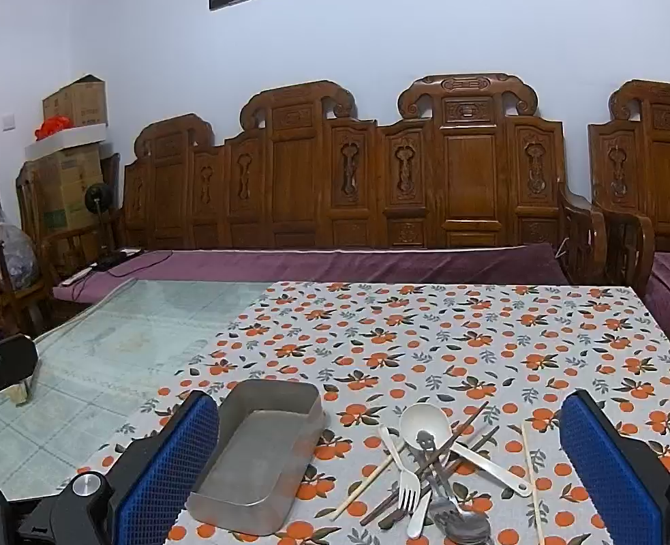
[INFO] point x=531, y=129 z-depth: 135.0 cm.
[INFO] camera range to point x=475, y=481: 39.6 cm.
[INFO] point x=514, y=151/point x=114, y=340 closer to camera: Point x=114, y=340.
